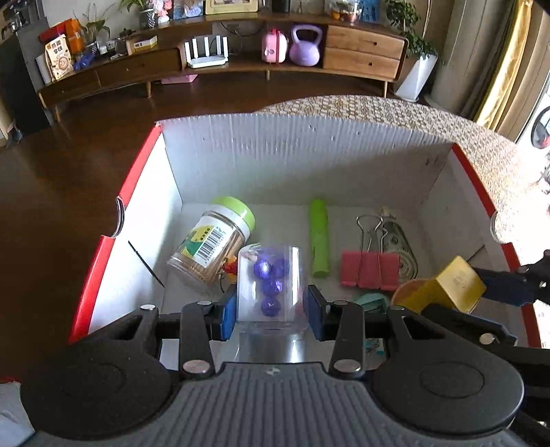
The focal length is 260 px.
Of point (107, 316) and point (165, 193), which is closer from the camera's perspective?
point (107, 316)

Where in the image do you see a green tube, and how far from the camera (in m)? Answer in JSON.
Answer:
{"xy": [319, 237], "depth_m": 0.243}

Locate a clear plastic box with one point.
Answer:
(270, 285)

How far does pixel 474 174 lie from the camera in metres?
0.171

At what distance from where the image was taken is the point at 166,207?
0.748 ft

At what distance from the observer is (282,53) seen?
4.135ft

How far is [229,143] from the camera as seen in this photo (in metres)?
0.216

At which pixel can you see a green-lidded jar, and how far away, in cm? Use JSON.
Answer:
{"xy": [217, 237], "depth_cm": 20.5}

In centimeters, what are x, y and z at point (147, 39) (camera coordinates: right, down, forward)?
(-75.6, -114.5, 110.3)

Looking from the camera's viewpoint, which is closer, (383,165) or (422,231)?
(383,165)

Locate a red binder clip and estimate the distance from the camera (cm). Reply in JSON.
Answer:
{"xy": [370, 265], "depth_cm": 20.5}

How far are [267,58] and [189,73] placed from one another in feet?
1.578

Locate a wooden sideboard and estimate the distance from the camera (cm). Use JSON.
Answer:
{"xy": [241, 65], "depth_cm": 134.3}

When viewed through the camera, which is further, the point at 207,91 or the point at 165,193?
the point at 207,91

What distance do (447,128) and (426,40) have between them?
147.2 centimetres

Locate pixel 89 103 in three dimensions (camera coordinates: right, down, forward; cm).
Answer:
(-143.7, -98.1, 146.1)

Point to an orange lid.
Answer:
(409, 291)

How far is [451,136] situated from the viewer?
405 millimetres

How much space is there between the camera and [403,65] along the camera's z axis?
1259 millimetres

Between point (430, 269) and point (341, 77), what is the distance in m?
1.806

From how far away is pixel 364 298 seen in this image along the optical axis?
20.2 centimetres

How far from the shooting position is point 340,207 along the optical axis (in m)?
0.277

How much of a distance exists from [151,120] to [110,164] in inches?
14.77
